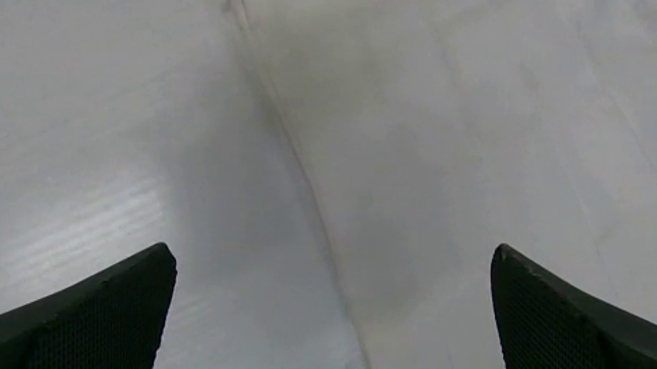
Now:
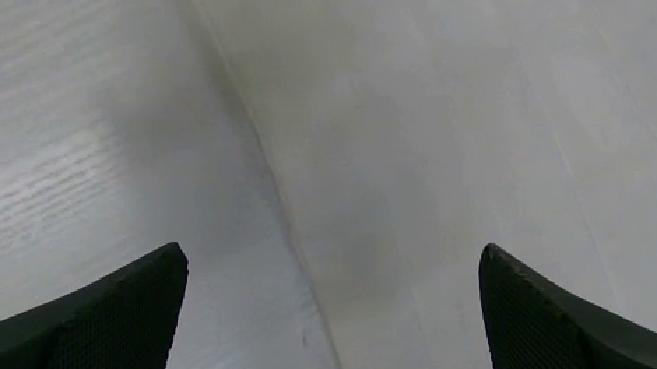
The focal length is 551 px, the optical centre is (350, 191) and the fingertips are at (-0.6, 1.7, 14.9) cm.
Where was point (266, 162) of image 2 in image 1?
[311, 193]
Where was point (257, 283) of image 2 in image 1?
[302, 312]
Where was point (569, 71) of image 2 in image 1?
[589, 136]
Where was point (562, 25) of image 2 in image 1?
[582, 96]
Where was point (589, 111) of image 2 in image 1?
[608, 171]
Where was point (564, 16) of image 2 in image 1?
[584, 87]
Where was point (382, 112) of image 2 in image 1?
[416, 166]
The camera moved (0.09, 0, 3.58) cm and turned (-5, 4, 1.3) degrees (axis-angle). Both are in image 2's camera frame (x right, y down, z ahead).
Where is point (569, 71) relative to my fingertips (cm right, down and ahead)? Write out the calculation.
In image 1: (589, 136)
Lens distortion: small
With the camera's turn undone = (589, 136) rotated by (5, -4, -1.3) degrees = (545, 84)
Parallax in x = 545 - 569 = -24 px
Pixels from centre = 545 - 350 = 195 px
Depth = (focal length * move right - pixels from centre * move ahead) / parallax = (551 * 0.09 - 195 * 3.58) / (-24) = (49.59 - 698.1) / (-24) = -648.51 / (-24) = 27.0 cm
Right of the camera = (x - centre x) * depth / focal length = (569 - 350) * 27.0 / 551 = 10.7 cm
Down from the camera = (y - centre y) * depth / focal length = (71 - 191) * 27.0 / 551 = -5.9 cm
From the fingertips = (right, down, depth) - fingertips = (10.7, -5.9, 27.0) - (-0.6, 1.7, 14.9) = (11.3, -7.6, 12.1) cm
Would the fingertips close on that exact spot? no
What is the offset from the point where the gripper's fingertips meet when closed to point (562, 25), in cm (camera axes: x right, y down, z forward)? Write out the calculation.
In image 1: (582, 96)
Lens distortion: small
With the camera's turn undone = (582, 96) rotated by (5, -4, -1.3) degrees = (539, 44)
Parallax in x = 539 - 562 = -23 px
Pixels from centre = 539 - 350 = 189 px
Depth = (focal length * move right - pixels from centre * move ahead) / parallax = (551 * 0.09 - 189 * 3.58) / (-23) = (49.59 - 676.62) / (-23) = -627.03 / (-23) = 27.3 cm
Right of the camera = (x - centre x) * depth / focal length = (562 - 350) * 27.3 / 551 = 10.5 cm
Down from the camera = (y - centre y) * depth / focal length = (25 - 191) * 27.3 / 551 = -8.2 cm
From the fingertips = (right, down, depth) - fingertips = (10.5, -8.2, 27.3) - (-0.6, 1.7, 14.9) = (11.1, -9.9, 12.4) cm
Would the fingertips close on that exact spot? no
